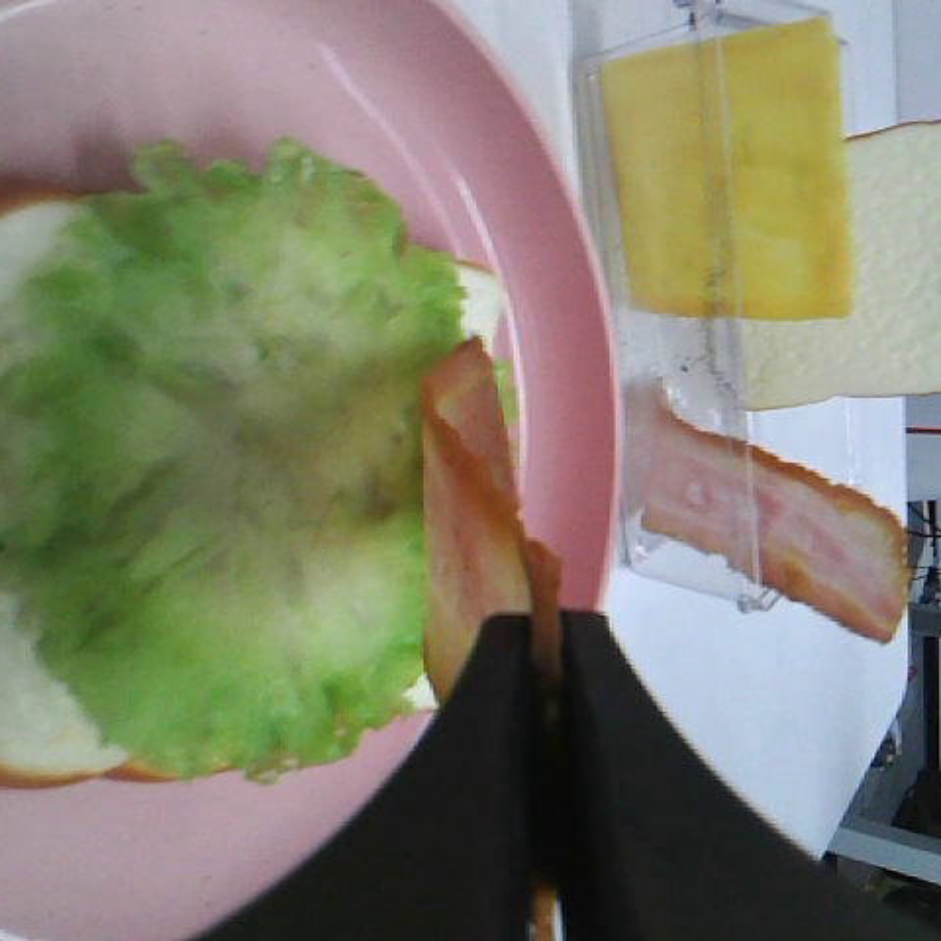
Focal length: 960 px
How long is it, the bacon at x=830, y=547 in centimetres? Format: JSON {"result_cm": 9.2}
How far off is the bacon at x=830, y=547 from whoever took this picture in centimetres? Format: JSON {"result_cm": 28.6}
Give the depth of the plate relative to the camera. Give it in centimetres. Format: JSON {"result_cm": 15.9}
